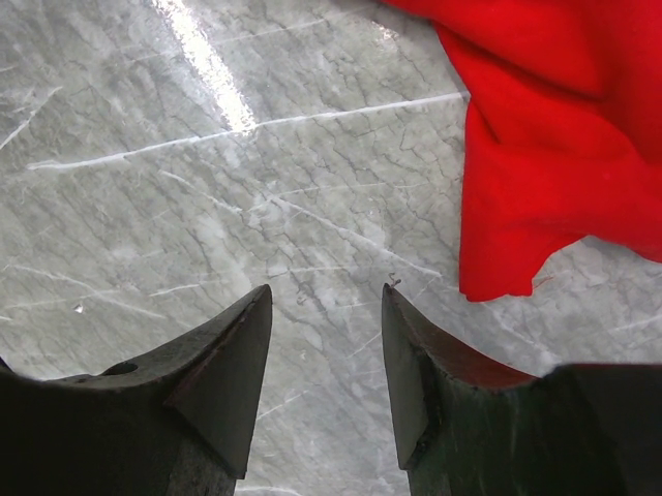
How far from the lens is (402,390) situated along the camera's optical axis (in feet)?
0.315

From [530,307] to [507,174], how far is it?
7.9 centimetres

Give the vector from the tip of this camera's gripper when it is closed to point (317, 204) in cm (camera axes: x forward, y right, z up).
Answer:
(5.3, -0.6, 3.9)

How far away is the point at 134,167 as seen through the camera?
0.686 ft

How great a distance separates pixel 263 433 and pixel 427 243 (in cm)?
15.3

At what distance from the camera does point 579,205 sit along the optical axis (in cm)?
15.2

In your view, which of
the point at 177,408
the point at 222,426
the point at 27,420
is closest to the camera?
the point at 27,420

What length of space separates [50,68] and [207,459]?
21.3 centimetres

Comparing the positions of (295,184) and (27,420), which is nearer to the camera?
(27,420)

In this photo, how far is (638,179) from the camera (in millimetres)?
150

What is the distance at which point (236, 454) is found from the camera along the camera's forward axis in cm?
10.1

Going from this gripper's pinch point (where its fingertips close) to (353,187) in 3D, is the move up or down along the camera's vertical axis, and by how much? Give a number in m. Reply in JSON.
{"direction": "up", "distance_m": 0.047}

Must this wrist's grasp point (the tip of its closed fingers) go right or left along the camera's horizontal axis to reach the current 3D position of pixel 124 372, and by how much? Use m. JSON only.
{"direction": "left", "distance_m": 0.033}

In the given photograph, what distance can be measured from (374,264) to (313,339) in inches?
2.18

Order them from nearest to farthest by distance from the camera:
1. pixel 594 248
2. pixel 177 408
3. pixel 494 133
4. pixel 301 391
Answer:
pixel 177 408
pixel 494 133
pixel 594 248
pixel 301 391

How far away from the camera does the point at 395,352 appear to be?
10.8 cm

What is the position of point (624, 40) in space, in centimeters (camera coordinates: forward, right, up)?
(14.4, 10.2, 7.3)

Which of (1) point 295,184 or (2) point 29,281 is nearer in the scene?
(1) point 295,184

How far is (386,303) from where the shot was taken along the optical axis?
0.135 m

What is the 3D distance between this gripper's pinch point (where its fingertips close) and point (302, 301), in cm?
7.1

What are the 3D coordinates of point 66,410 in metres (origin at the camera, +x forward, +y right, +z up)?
(0.044, -0.030, -0.018)

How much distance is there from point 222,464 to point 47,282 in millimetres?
208

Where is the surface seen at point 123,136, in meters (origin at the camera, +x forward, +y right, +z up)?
(0.206, -0.110, 0.056)

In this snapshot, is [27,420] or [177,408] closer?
[27,420]

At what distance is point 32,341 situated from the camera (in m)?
0.249

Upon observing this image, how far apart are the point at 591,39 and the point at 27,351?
338 millimetres

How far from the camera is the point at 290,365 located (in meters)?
0.230
